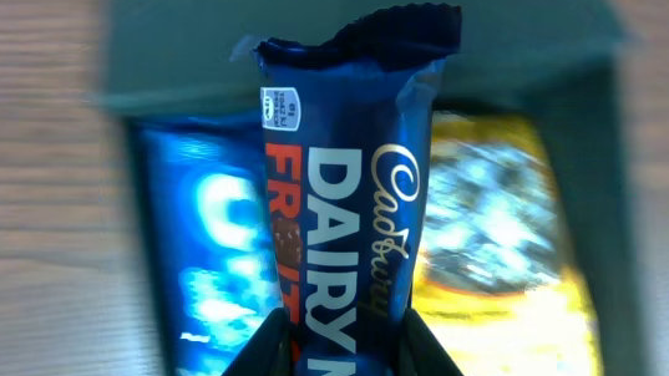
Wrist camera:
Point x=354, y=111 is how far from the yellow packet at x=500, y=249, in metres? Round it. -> Just about 0.14 m.
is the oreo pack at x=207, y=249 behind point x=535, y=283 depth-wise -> No.
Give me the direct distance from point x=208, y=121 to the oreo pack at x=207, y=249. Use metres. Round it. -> I'd say 0.05 m.
